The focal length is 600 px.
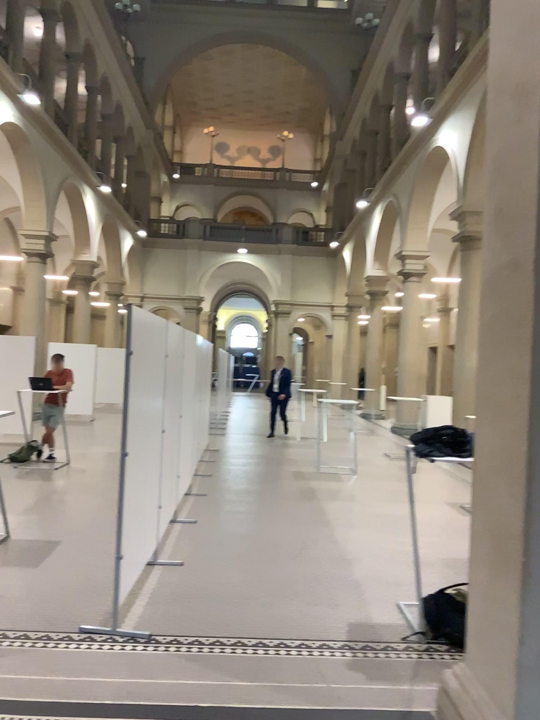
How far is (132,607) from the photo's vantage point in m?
3.85

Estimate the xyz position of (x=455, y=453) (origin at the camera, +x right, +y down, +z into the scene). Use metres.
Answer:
(1.11, 0.60, 3.58)

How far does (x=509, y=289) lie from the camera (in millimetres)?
2465

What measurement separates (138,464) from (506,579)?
8.06ft

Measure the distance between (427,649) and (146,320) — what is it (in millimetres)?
2596

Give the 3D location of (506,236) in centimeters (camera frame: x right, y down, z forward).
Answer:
(99, -49, 251)

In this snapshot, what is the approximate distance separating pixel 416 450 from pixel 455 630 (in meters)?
1.06

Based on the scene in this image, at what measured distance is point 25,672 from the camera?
3.02 meters

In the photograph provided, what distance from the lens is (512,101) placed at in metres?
2.55

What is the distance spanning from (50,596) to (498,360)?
10.5ft

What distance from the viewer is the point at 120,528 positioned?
3.62m

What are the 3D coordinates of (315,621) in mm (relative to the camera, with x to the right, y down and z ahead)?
(286, 1670, 3717)

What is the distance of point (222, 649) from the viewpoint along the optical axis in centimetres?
333

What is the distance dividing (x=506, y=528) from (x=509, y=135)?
1.63 m

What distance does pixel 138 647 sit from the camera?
3.33 m

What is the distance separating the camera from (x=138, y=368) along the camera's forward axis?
150 inches

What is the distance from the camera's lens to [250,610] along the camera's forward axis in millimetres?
3863
